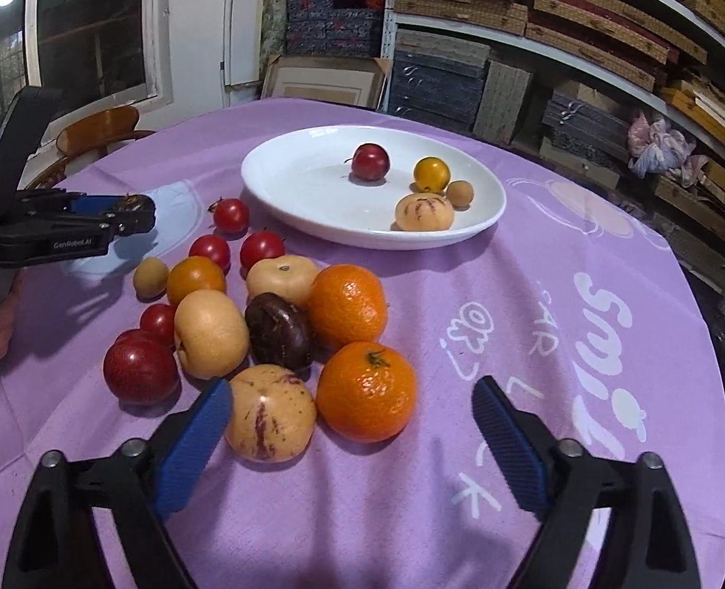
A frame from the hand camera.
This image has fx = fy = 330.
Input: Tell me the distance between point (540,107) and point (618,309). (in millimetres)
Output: Straight line: 1240 mm.
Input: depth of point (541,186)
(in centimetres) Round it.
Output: Looks like 42 cm.
